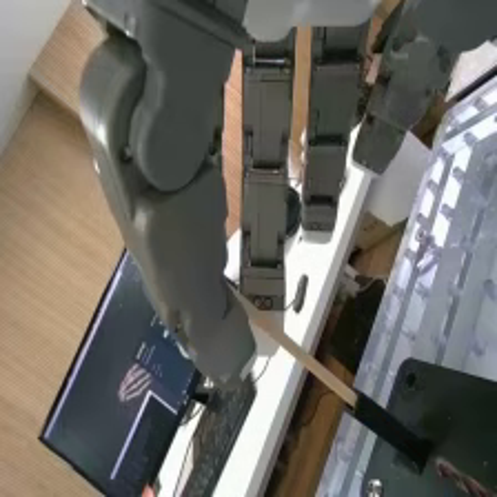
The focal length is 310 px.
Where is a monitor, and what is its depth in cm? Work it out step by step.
Location: (105, 389)
Edges: (77, 356), (186, 406)
Size in pixels = √((186 − 77)² + (406 − 356)²) = 120 px
Physical size ≈ 32.3 cm
Depth = focal length × physical size / size in pixels = 310 × 32.3 / 120 = 83.4 cm
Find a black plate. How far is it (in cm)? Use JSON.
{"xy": [444, 400], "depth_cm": 14.9}
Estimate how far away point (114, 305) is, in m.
0.86
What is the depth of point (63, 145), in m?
2.48
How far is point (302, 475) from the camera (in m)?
1.73
